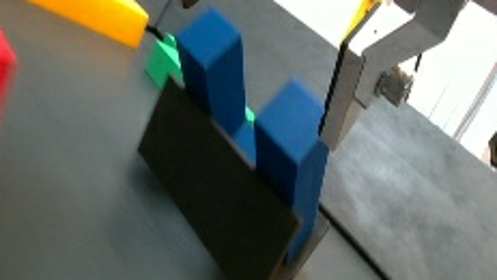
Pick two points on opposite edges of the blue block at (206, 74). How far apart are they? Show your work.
Actual size ≈ 3.8 cm
Endpoints: (184, 79), (241, 68)
Size in the image = √((241 - 184)² + (79 - 68)²) = 58 px
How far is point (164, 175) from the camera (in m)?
0.230
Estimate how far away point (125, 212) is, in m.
0.185
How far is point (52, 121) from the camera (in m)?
0.205
